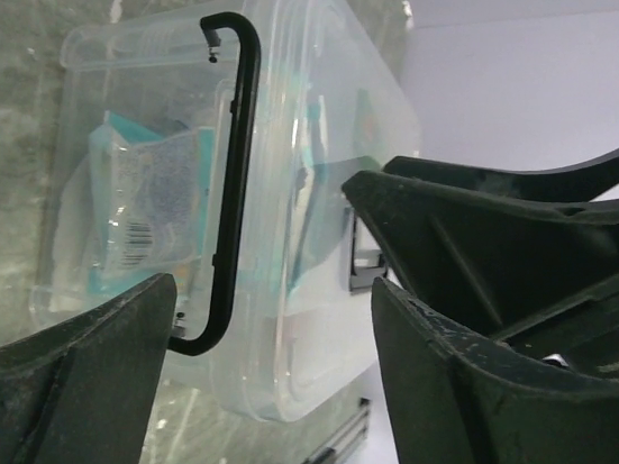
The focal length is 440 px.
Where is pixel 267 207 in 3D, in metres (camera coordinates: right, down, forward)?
(-0.014, -0.008, 0.148)

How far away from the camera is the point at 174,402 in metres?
0.310

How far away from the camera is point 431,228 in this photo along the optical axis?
0.550ft

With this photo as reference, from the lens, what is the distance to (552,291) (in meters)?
0.151

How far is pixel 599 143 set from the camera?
714 mm

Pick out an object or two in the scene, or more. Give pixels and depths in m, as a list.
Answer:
- box [302, 163]: 0.165 m

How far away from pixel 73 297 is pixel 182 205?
0.070 meters

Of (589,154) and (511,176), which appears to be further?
(589,154)

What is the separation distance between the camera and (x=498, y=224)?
0.514 feet

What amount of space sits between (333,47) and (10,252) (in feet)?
0.551

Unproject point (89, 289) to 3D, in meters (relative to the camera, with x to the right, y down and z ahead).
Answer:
(-0.103, 0.027, 0.200)

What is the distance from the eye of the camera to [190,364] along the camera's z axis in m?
0.154

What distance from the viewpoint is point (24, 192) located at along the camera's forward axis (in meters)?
0.195

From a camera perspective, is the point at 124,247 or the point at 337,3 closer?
the point at 337,3

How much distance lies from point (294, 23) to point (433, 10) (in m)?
0.763

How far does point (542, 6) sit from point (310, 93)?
0.763 metres

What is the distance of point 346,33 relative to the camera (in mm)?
185
